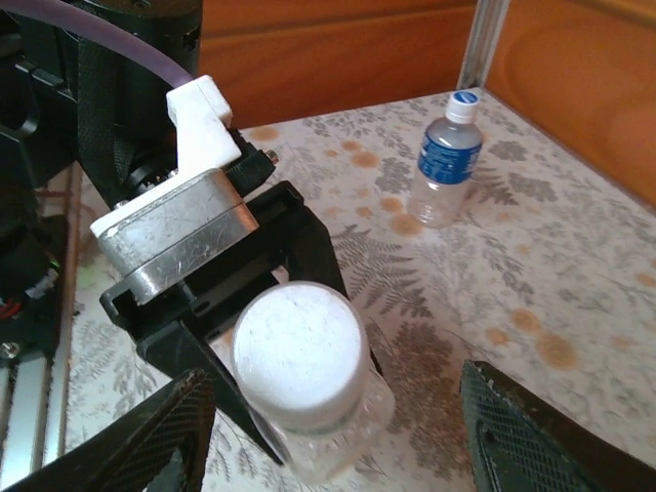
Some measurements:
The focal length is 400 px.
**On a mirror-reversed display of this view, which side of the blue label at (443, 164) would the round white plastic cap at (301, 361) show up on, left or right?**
Right

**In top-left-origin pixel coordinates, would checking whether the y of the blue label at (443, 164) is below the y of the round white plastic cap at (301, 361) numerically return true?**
Yes

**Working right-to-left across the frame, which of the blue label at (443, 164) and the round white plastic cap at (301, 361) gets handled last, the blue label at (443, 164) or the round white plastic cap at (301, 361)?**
The round white plastic cap

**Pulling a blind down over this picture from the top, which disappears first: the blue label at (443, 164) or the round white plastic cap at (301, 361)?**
The blue label

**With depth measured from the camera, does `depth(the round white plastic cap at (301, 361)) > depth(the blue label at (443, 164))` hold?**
No

